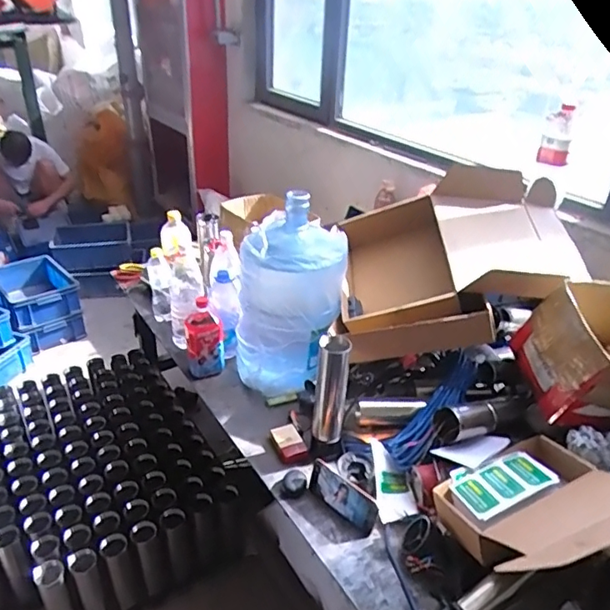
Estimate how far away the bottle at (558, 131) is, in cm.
156.9
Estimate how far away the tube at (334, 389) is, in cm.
113.5
